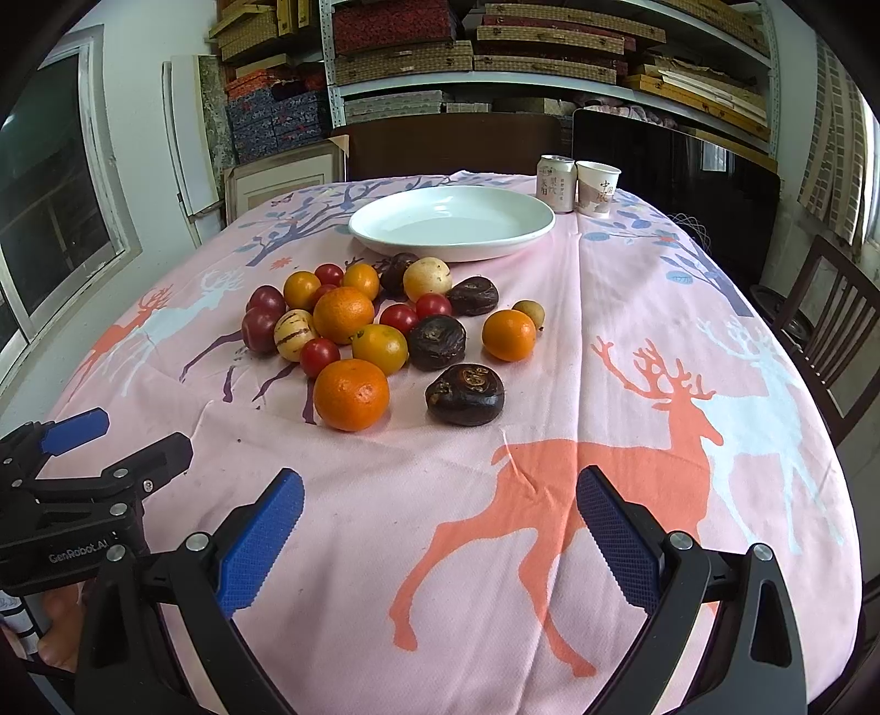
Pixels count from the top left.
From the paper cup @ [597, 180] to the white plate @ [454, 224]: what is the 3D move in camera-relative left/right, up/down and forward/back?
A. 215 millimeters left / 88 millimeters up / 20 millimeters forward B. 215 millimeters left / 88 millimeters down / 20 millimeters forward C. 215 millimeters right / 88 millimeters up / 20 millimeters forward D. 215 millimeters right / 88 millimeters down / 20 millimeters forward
B. 215 millimeters left / 88 millimeters down / 20 millimeters forward
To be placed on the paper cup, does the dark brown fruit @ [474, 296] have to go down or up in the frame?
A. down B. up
B. up
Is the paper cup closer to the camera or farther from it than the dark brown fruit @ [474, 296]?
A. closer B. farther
B. farther
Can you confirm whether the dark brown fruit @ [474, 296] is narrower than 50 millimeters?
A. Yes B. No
A. Yes
